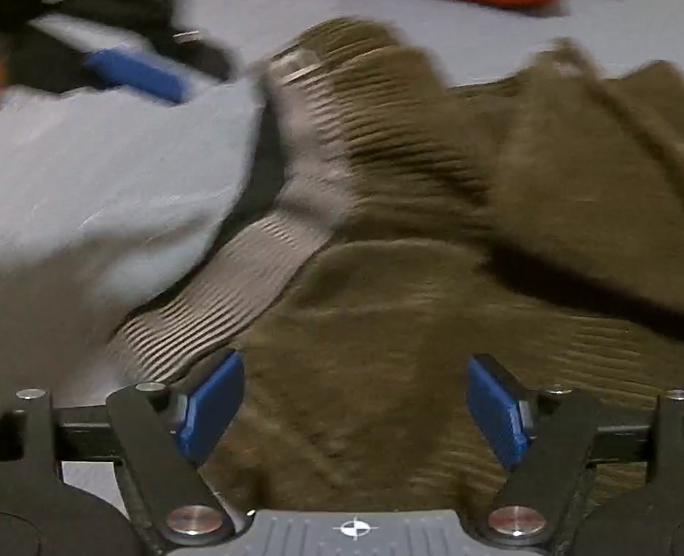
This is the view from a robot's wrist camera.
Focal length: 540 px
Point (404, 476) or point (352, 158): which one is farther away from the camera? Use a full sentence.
Given point (404, 476) and point (352, 158), the farther one from the lens is point (352, 158).
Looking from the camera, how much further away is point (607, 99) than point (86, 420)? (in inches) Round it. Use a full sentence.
Compared with point (86, 420), point (607, 99) is farther from the lens by 12 inches.
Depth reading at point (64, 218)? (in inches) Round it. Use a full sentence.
In camera coordinates, point (64, 218) has a depth of 14 inches.
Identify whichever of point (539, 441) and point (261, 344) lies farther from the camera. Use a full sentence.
Of point (539, 441) and point (261, 344), the more distant from the viewpoint is point (261, 344).
